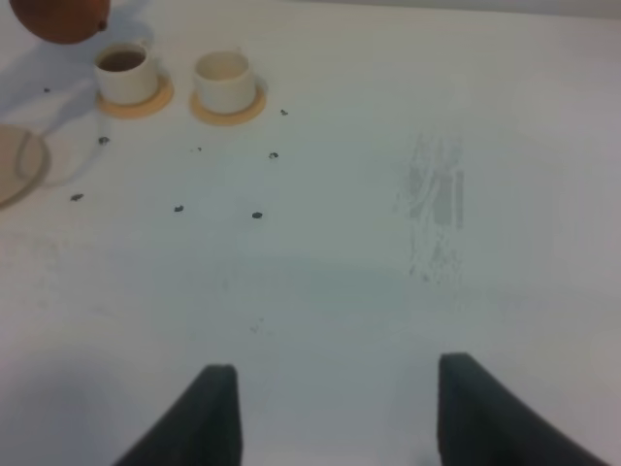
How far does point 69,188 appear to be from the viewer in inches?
19.74

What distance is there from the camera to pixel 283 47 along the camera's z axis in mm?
636

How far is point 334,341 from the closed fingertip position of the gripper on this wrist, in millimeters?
280

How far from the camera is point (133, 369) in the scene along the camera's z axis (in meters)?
0.388

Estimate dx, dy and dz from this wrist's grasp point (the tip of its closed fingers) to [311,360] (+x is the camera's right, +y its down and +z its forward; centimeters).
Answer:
(-0.2, 5.1, 26.8)

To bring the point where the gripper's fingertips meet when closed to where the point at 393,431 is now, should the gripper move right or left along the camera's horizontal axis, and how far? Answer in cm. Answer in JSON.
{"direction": "right", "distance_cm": 4.7}

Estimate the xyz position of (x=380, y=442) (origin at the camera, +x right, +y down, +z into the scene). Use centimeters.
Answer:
(4.3, 12.2, 35.1)

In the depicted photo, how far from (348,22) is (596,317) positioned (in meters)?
0.424

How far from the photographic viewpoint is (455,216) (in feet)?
1.534

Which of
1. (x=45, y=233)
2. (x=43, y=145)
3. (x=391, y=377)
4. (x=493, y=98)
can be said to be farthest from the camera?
(x=493, y=98)

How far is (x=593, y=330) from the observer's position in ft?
1.297

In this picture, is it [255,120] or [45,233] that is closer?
[45,233]

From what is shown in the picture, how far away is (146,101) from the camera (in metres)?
0.562

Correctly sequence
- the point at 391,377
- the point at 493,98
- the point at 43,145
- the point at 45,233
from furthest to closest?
the point at 493,98
the point at 43,145
the point at 45,233
the point at 391,377

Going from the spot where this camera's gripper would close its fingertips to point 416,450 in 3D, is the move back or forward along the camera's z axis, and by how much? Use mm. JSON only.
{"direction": "forward", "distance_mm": 227}

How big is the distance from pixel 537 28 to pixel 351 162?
0.296 meters

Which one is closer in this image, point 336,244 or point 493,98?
point 336,244

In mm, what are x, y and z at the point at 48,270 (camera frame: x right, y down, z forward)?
(-196, 25, 445)

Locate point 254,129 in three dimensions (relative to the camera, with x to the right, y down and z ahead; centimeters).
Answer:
(-5.0, -10.1, 54.6)

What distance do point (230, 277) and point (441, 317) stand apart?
15.5 centimetres

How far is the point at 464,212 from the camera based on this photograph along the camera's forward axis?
1.541 ft

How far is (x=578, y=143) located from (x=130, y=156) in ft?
1.303

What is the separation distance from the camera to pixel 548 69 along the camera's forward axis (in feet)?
1.943

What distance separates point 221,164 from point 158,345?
182 millimetres

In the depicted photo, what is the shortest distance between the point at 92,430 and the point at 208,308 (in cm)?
10.7

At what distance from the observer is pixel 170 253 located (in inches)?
17.76

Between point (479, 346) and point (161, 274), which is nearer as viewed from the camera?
point (479, 346)
